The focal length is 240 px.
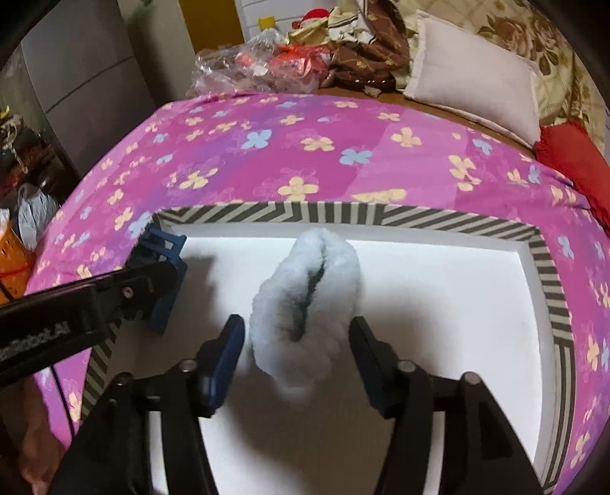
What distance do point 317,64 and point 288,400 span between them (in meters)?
0.709

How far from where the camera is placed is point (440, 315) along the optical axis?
0.127 m

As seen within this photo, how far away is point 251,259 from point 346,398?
0.377ft

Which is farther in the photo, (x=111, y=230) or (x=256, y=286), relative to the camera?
(x=111, y=230)

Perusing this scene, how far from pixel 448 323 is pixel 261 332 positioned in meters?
0.118

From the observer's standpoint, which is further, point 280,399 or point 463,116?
point 463,116

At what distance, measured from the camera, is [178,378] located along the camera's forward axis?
66 mm

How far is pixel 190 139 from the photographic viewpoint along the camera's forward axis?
0.347 m

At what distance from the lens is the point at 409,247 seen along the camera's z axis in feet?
0.513

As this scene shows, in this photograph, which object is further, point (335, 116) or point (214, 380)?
point (335, 116)

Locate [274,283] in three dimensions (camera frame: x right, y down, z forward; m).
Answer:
(-0.009, 0.011, 0.107)

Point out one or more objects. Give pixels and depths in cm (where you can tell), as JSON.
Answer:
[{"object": "scrunchie", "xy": [309, 301]}, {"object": "cushion", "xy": [572, 156]}, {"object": "tray", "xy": [549, 282]}, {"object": "pillow", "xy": [477, 69]}, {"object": "bed", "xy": [267, 152], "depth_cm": 26.6}]

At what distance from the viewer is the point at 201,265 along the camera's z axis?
0.175 m

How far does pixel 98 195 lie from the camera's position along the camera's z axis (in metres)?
0.320

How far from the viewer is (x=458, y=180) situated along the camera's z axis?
19.2 centimetres

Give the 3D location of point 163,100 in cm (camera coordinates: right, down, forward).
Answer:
(-88.9, -108.9, 111.9)

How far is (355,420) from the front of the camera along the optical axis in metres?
0.104

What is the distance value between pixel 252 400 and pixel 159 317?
84mm
